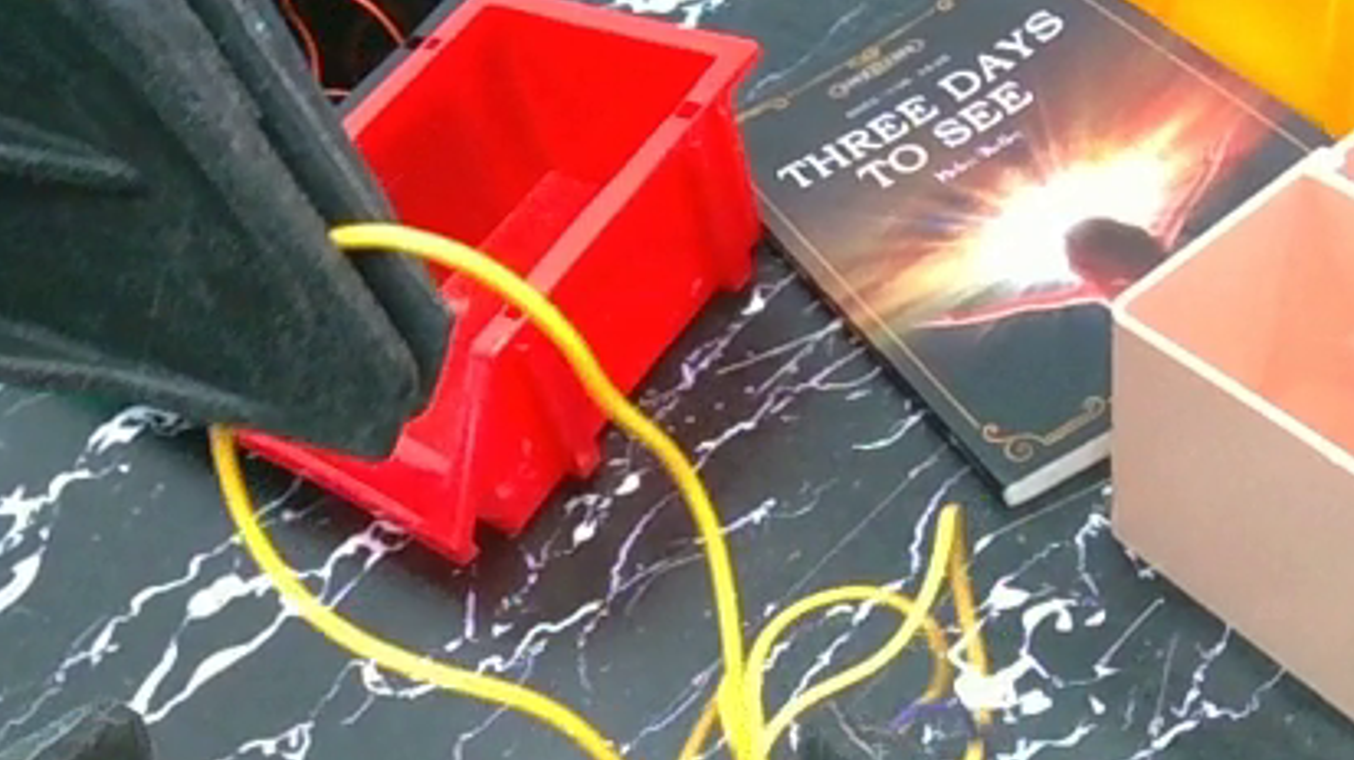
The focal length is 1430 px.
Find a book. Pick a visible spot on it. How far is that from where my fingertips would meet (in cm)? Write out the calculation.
Where the fingertips would meet: at (461, 736), depth ≈ 14.9 cm
Book: at (1021, 145), depth ≈ 47.8 cm
Ahead = object depth − fingertip depth = 47.8 − 14.9 = 32.9 cm
Right of the fingertips ≈ 17.1 cm
Down from the fingertips ≈ -16.0 cm
Total distance = √(ahead² + right² + down²) = √(32.9² + 17.1² + (-16.0)²) = 40.4 cm
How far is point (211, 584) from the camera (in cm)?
49.1
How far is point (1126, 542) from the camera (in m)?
0.390
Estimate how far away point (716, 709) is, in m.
0.402
